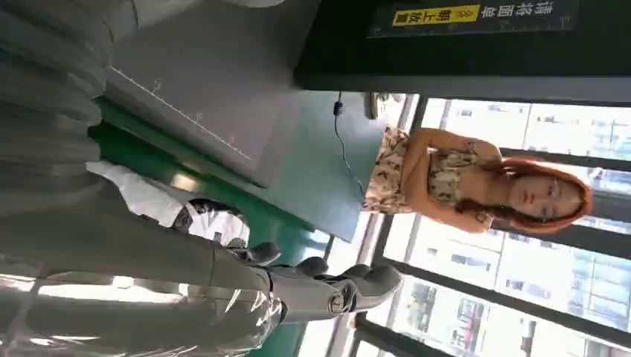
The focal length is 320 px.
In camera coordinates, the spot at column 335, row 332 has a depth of 2684 mm.
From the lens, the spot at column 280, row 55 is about 403 mm away.
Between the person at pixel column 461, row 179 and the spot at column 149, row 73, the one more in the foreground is the spot at column 149, row 73.
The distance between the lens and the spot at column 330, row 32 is 427 mm.
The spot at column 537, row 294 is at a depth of 2427 mm.
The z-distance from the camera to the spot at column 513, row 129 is 2984 mm.
